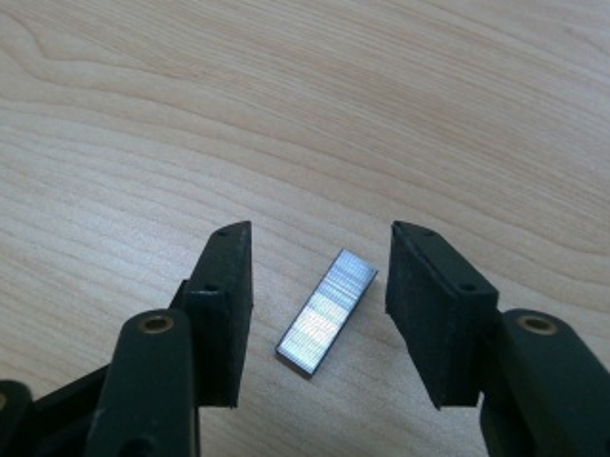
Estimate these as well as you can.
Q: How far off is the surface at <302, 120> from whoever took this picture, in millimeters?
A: 151 millimeters
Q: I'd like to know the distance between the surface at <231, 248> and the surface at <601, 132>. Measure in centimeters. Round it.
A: 14 centimeters
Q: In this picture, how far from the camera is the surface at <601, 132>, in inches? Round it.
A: 6 inches
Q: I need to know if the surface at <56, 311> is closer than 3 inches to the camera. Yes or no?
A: no
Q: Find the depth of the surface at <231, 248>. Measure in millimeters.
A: 85 millimeters
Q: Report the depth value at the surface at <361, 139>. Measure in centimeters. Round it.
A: 15 centimeters
